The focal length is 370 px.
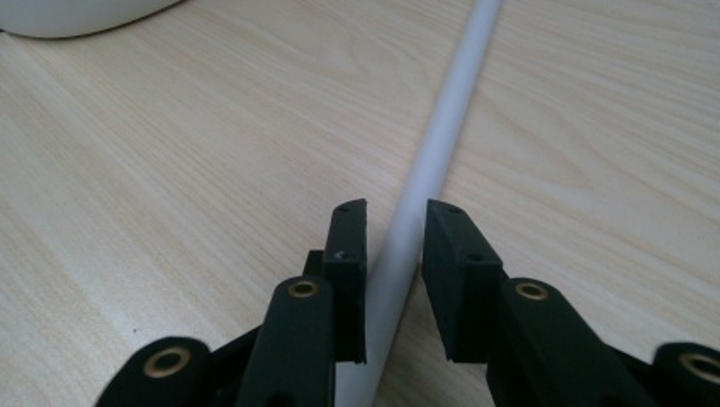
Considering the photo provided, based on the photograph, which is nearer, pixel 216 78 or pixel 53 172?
pixel 53 172

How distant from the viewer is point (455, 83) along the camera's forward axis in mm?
151

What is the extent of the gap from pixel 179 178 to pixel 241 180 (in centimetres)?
2.2

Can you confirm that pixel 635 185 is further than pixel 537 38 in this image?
No

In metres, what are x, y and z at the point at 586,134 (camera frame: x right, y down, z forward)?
(0.087, -0.026, 0.141)

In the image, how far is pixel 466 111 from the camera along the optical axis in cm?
14.7

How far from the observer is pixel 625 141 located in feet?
0.46

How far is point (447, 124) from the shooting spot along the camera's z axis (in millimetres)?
136

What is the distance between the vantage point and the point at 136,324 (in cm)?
10.3

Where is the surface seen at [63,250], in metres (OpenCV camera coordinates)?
(-0.093, 0.015, 0.115)

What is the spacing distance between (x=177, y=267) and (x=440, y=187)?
0.08 meters

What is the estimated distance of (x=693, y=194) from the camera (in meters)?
0.13

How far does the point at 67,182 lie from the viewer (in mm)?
129

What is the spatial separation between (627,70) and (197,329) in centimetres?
19.6

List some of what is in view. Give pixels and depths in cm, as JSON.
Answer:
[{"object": "stick", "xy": [437, 148], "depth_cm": 12.7}]

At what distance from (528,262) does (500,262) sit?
0.06 metres

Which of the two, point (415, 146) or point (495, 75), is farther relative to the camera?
point (495, 75)

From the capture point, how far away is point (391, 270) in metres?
0.09
